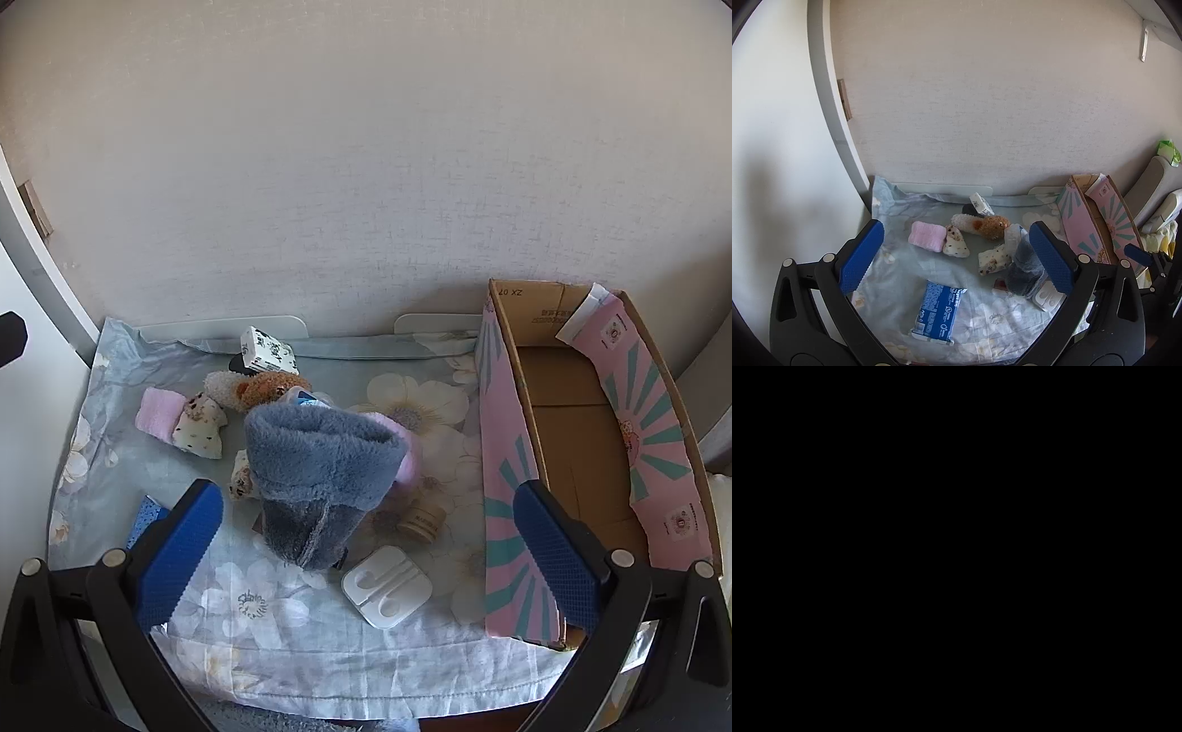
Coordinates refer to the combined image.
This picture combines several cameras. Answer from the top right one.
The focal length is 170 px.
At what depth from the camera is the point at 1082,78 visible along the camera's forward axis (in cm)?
22.0

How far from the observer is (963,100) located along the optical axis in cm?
27.1

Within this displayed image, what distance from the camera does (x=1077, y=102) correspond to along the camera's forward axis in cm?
25.5

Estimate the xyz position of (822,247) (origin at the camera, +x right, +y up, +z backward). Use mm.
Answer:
(-232, -125, -215)

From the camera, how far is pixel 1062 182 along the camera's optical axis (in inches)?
16.09

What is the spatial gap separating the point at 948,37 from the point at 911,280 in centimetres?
43.9

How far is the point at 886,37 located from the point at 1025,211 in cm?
47.5

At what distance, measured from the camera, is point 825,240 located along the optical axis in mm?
225

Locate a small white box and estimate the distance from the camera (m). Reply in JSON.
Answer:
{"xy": [981, 204], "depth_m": 0.374}

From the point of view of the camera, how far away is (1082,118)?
0.908 feet

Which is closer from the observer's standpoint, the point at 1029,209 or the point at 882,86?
the point at 882,86

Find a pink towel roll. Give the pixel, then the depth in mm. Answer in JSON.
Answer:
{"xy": [927, 235], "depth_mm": 331}

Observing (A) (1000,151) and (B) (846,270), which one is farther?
(A) (1000,151)

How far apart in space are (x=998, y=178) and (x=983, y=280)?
231 millimetres

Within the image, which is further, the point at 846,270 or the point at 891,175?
the point at 891,175

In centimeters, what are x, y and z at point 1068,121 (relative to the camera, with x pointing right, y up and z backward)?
(22.5, 10.7, -28.6)

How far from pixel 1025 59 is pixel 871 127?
11.92 inches

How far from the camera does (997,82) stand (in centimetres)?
24.7

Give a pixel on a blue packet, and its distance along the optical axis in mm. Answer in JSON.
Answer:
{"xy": [936, 313], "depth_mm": 242}

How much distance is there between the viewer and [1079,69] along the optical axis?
20.9 cm
